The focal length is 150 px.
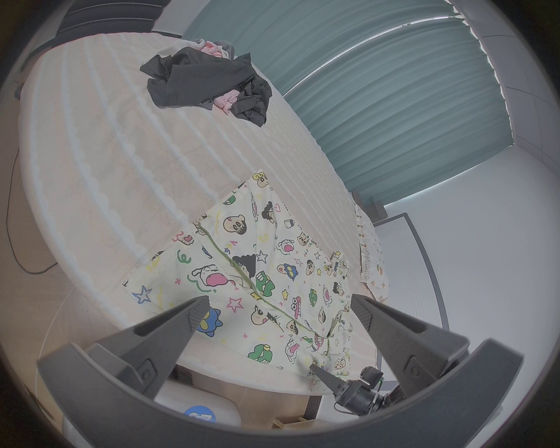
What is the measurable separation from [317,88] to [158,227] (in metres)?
1.688

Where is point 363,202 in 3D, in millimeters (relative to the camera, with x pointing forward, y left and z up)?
(1771, -1085, 282)

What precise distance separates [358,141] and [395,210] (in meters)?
0.867

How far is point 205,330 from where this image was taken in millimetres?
162

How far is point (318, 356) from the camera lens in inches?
11.12

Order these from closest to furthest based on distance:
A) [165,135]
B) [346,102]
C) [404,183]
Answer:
[165,135] < [346,102] < [404,183]

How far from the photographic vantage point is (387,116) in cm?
105.5

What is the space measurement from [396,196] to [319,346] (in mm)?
1946

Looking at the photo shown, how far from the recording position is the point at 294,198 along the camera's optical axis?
481mm

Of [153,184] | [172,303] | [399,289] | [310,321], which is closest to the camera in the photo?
[172,303]

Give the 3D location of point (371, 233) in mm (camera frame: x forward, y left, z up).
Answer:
(1036, -702, -66)

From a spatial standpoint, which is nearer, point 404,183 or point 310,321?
point 310,321

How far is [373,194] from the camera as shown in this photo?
1.666 m

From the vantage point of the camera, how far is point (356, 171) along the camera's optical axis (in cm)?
154.4

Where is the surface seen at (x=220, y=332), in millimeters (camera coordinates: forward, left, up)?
(177, 83, -151)

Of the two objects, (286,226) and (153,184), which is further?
(286,226)

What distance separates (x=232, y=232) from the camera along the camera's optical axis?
0.830 ft

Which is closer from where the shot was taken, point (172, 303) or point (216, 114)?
point (172, 303)

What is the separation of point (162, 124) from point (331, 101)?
154.1 cm

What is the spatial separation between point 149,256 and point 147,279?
0.029 metres

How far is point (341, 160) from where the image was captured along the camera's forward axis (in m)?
1.512

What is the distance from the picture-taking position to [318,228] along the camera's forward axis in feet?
1.773

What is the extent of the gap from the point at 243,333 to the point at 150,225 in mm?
209
